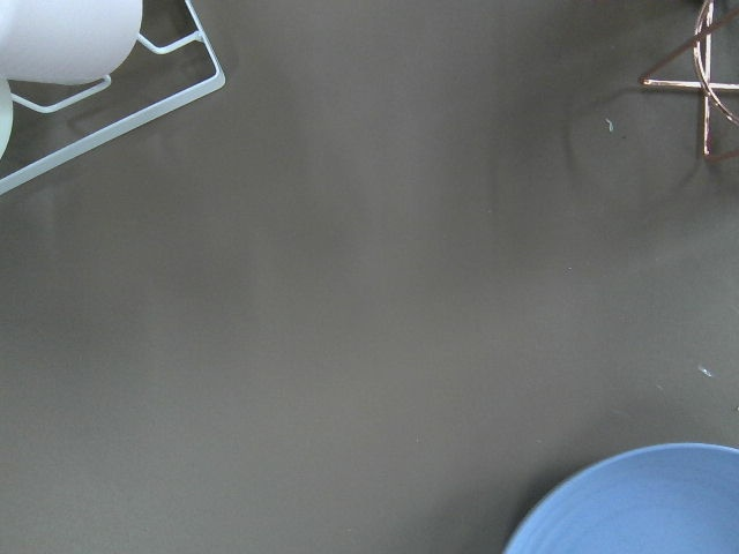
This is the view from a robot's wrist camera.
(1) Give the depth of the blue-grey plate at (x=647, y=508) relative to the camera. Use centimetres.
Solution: 31.6 cm
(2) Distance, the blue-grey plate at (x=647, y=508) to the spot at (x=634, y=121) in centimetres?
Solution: 23.3 cm
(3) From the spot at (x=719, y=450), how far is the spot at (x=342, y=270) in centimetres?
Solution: 23.0 cm
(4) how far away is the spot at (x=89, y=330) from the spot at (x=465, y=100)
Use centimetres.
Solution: 26.3 cm
